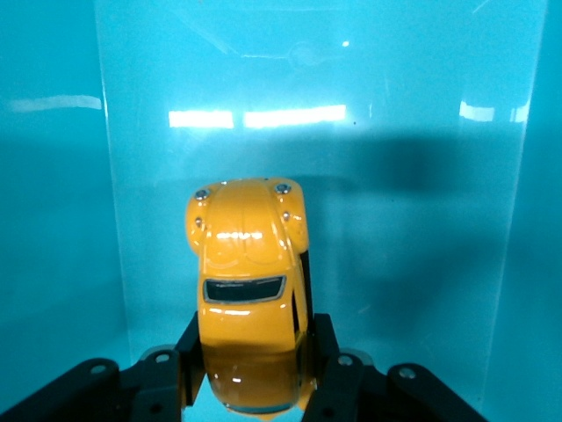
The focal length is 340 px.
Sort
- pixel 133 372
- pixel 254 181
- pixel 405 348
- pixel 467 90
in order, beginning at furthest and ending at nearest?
pixel 405 348, pixel 467 90, pixel 254 181, pixel 133 372

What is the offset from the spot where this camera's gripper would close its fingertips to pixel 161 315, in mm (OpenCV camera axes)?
(-68, 1, 51)

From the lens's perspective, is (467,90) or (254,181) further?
(467,90)

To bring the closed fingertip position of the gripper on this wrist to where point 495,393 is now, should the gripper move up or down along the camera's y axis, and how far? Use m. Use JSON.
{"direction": "down", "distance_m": 0.037}

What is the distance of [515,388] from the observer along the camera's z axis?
0.17 m

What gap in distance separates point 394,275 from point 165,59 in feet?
0.57

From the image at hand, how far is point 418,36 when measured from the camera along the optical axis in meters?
0.17

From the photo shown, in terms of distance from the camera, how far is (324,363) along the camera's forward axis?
0.12 meters

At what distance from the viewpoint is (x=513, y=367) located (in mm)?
174

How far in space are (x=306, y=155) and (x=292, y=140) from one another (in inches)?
0.42

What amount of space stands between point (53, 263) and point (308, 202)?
13.1cm

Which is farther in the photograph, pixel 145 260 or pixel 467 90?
pixel 145 260

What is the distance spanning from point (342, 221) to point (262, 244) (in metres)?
0.08

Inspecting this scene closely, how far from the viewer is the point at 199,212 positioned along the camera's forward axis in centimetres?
13.2

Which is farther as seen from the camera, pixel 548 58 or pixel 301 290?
pixel 548 58

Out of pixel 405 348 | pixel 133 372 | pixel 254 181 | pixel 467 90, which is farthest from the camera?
pixel 405 348

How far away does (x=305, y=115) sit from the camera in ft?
0.59

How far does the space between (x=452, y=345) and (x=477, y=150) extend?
0.11 meters

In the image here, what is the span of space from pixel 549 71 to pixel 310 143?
11.2cm

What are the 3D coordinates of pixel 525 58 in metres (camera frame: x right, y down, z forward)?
(0.114, -0.074, 0.159)

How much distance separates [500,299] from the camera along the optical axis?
0.18 meters

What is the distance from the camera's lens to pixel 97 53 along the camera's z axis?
184 millimetres

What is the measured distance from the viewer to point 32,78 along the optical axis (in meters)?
0.15

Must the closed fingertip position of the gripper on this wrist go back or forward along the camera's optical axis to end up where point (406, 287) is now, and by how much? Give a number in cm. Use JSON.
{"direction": "forward", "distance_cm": 2.7}

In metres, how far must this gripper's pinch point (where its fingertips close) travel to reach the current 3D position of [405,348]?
0.09

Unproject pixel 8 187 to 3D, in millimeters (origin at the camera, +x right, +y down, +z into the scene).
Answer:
(-113, -11, 138)

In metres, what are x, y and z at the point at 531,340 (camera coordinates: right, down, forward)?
(0.119, 0.060, 0.162)
